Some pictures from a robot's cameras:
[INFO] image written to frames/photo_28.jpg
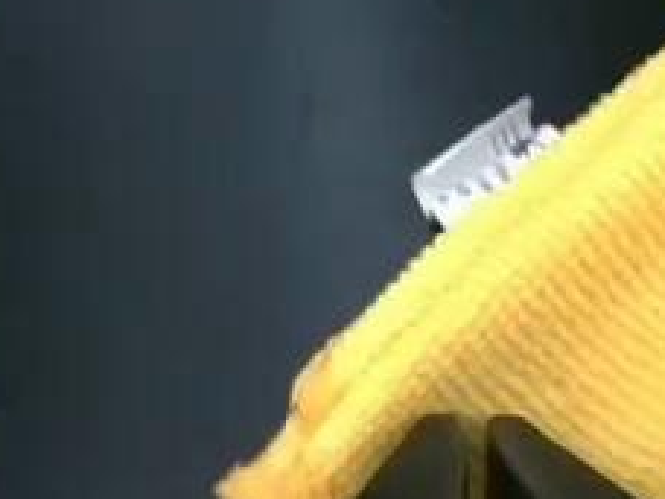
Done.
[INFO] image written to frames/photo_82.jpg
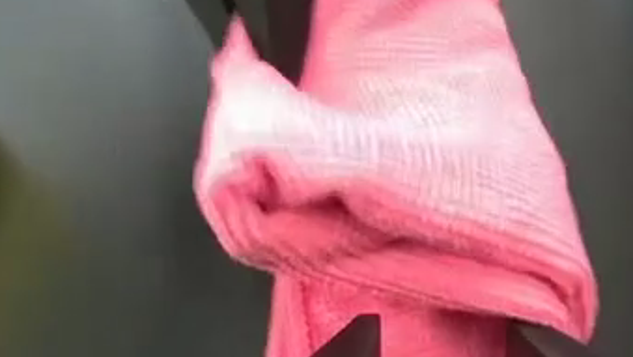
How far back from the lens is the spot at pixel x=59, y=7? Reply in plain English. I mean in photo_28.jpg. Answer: The image puts the spot at pixel x=59, y=7 at a depth of 6.6 inches.
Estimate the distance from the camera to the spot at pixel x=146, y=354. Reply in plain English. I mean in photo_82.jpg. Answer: Relative to the camera, the spot at pixel x=146, y=354 sits at a depth of 5.8 inches.
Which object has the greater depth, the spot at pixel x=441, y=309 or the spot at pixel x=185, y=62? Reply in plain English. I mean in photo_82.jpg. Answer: Between the spot at pixel x=185, y=62 and the spot at pixel x=441, y=309, the one that lies farther from the camera is the spot at pixel x=185, y=62.
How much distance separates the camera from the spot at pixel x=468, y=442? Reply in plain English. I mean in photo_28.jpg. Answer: The depth of the spot at pixel x=468, y=442 is 4.1 inches.
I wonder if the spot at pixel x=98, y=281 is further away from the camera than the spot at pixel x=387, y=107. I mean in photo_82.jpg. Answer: yes
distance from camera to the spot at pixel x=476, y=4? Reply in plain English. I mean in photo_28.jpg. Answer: From where the picture was taken, the spot at pixel x=476, y=4 is about 6.1 inches away.
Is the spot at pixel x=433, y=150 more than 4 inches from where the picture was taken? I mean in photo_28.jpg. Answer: yes
